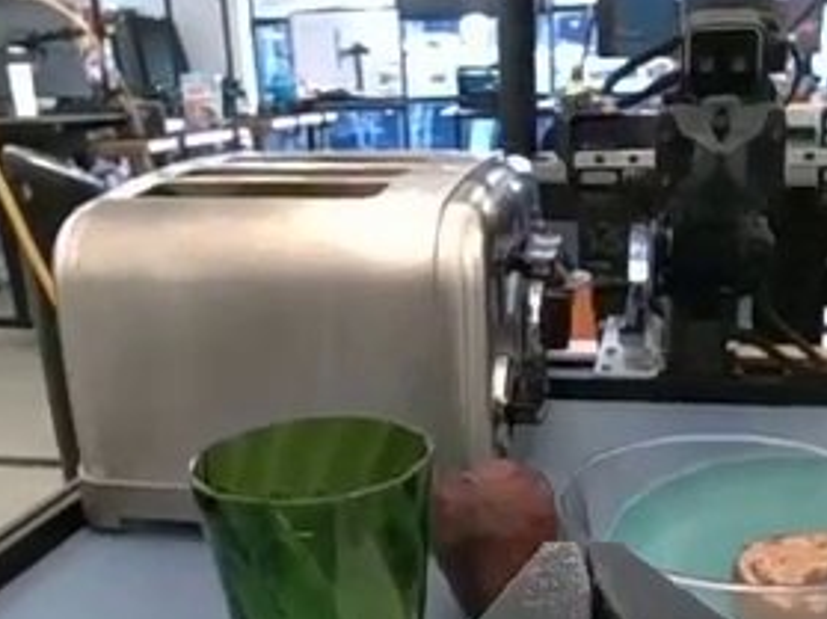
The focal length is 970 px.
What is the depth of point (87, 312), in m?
0.517
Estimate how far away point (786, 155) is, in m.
0.571
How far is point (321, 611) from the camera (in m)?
0.352
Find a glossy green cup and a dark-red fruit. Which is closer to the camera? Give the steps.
Glossy green cup: pixel (312, 584), depth ≈ 34.6 cm
Dark-red fruit: pixel (496, 516), depth ≈ 43.7 cm
Comparison: 34.6 < 43.7
Closer: glossy green cup
